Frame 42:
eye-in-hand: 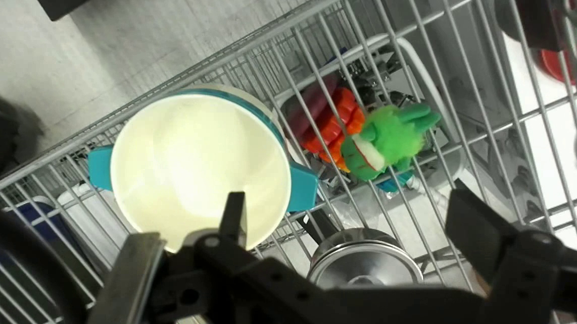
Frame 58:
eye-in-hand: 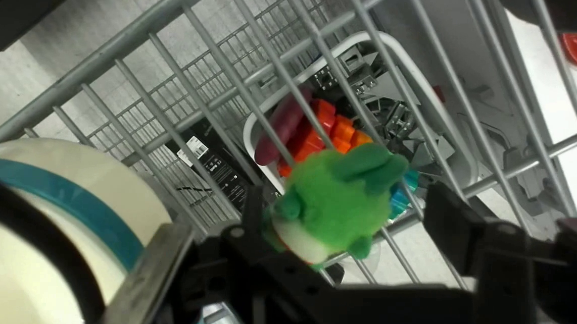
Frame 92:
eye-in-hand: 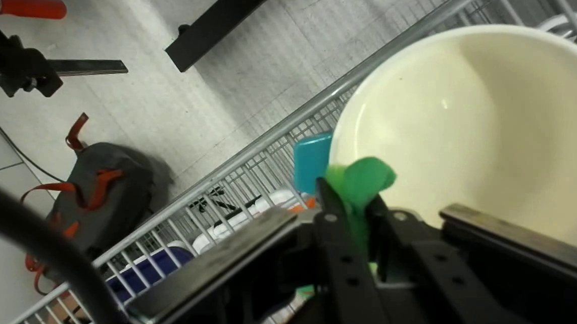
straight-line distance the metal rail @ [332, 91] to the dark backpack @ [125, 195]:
34.4 inches
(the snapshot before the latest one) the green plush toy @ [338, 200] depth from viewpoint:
6.1 inches
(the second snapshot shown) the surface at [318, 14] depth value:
32.5 inches
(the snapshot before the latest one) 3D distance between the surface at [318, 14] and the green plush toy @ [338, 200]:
29.7 inches
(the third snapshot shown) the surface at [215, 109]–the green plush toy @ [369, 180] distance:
38.2 inches
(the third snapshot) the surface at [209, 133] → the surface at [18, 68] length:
30.6 inches
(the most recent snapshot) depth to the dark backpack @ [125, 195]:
38.2 inches
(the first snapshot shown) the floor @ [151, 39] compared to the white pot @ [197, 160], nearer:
The white pot
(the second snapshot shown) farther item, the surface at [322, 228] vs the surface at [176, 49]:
The surface at [176, 49]
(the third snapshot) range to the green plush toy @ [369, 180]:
5.7 inches
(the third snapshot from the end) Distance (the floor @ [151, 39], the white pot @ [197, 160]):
32.5 inches
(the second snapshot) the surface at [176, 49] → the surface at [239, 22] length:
6.6 inches
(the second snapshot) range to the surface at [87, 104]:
37.2 inches
